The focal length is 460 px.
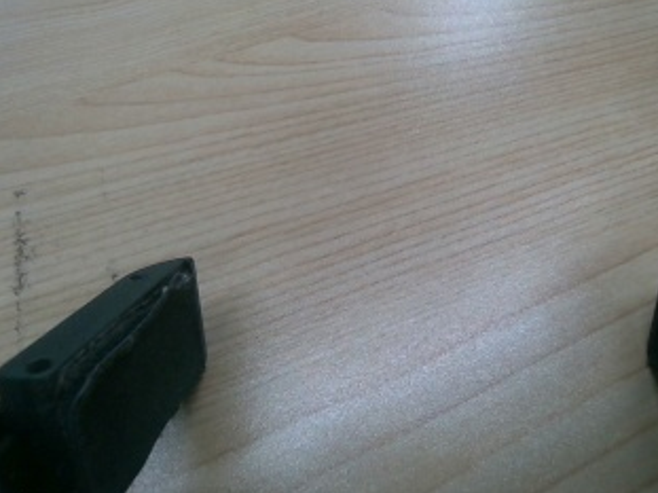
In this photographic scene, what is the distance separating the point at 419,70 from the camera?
0.14m

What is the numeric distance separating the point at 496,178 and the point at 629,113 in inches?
1.84

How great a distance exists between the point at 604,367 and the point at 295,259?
2.91 inches

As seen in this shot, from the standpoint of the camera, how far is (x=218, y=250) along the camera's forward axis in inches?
4.53

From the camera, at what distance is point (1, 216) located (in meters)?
0.12

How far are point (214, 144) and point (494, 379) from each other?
9.3 cm

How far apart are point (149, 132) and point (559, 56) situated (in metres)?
0.12

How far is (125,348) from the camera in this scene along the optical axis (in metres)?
0.07

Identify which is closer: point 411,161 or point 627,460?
point 627,460

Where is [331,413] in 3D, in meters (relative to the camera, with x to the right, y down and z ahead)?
(0.001, 0.035, 0.096)

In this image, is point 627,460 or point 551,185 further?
point 551,185

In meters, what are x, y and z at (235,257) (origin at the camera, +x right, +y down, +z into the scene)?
(-0.022, 0.003, 0.114)

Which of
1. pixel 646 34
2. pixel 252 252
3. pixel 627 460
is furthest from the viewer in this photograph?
pixel 646 34

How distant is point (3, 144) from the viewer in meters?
0.14

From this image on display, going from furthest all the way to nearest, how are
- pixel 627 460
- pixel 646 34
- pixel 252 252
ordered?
1. pixel 646 34
2. pixel 252 252
3. pixel 627 460

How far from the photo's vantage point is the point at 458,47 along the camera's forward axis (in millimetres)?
138

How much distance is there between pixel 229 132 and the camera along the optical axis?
0.13 meters

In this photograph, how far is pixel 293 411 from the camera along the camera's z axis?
0.319ft

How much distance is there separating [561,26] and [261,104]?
9.8 cm

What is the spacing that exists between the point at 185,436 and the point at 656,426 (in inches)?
3.83

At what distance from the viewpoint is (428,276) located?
0.11 metres

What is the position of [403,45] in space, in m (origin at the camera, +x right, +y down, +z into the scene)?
(0.023, -0.062, 0.140)

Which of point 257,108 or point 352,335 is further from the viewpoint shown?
point 257,108
